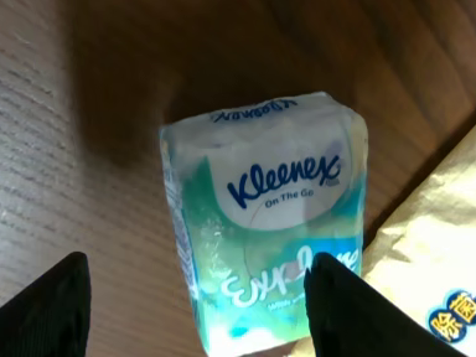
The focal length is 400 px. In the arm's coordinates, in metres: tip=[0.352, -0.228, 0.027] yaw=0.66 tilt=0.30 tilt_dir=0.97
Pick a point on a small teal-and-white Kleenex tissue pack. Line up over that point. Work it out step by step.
Small teal-and-white Kleenex tissue pack: at (273, 220)
Going straight down, the gripper lands at: (183, 257)
Offset right in the picture ≈ 0.022 m
Offset up in the picture ≈ 0.010 m
Picture right, in the arm's axes = (cos(yaw), sin(yaw)) = (cos(0.66), sin(0.66)) = (0.790, 0.613)
Picture up, in the arm's axes = (-sin(yaw), cos(yaw)) = (-0.613, 0.790)
Move = offset right · picture right + offset up · picture up = 0.022 · (0.790, 0.613) + 0.010 · (-0.613, 0.790) = (0.011, 0.021) m
New position = tip + move = (0.352, -0.228) + (0.011, 0.021) = (0.363, -0.207) m
Length of the move = √(0.011² + 0.021²) = 0.024 m
Lined up already (within 0.02 m)? 0.024 ≥ 0.02, so no
